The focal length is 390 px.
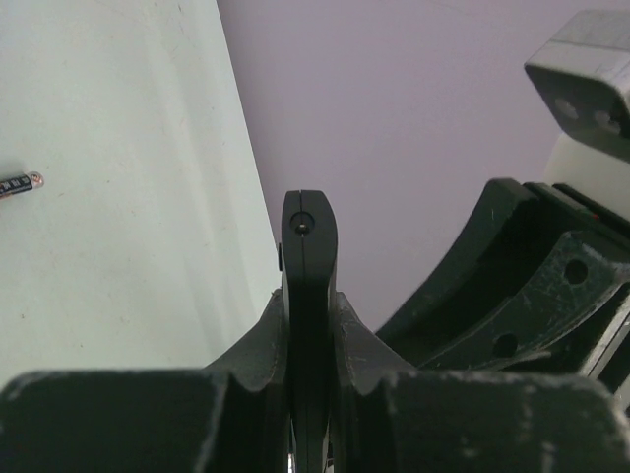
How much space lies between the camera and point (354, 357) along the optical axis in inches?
3.41

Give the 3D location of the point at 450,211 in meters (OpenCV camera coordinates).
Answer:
(0.247, -0.053, 0.718)

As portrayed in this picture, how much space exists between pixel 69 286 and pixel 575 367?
255 mm

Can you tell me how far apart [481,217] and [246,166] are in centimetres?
51.2

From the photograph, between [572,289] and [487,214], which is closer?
[572,289]

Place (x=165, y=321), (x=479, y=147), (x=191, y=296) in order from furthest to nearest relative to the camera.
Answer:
1. (x=479, y=147)
2. (x=191, y=296)
3. (x=165, y=321)

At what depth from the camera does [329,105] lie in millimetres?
717

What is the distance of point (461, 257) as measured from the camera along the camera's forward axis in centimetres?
16.3

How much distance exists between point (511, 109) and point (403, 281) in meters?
0.365

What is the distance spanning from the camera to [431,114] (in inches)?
27.27

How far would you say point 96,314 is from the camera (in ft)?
0.807

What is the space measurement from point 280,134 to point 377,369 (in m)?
0.704

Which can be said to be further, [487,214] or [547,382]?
[487,214]

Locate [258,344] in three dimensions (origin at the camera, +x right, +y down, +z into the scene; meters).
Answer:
(-0.015, 0.026, 0.094)

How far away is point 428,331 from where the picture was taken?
0.168 metres

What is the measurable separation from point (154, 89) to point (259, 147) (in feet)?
1.231

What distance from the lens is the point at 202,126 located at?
1.573 feet

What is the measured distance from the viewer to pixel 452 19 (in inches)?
26.00

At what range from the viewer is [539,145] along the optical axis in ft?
2.215

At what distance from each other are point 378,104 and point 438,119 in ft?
0.367

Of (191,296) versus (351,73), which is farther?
(351,73)

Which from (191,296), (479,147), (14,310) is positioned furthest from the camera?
(479,147)

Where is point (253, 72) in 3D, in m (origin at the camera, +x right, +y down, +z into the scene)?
(-0.123, -0.316, 0.725)
